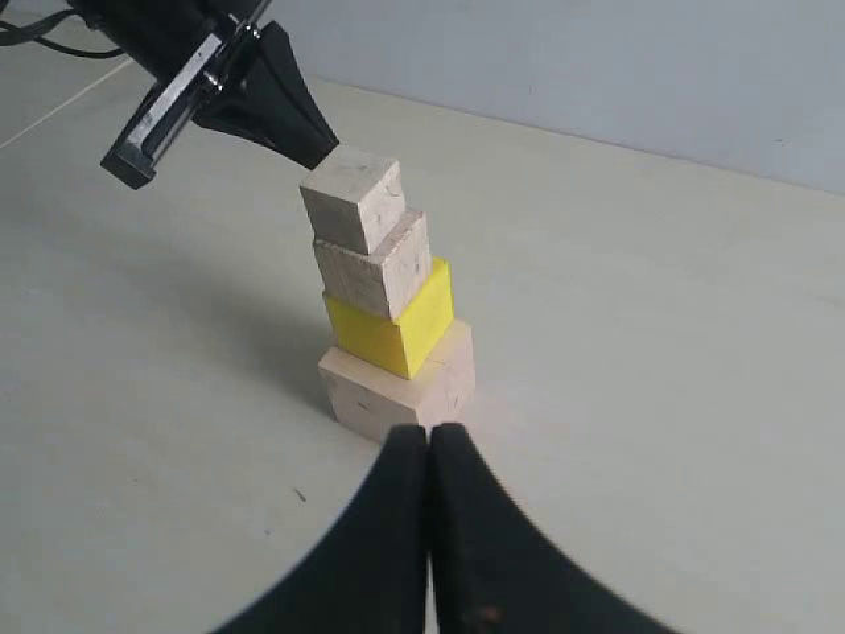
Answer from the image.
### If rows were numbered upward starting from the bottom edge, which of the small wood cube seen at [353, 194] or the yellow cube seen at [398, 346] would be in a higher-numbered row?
the small wood cube

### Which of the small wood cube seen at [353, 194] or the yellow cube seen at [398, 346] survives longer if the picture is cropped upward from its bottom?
the small wood cube

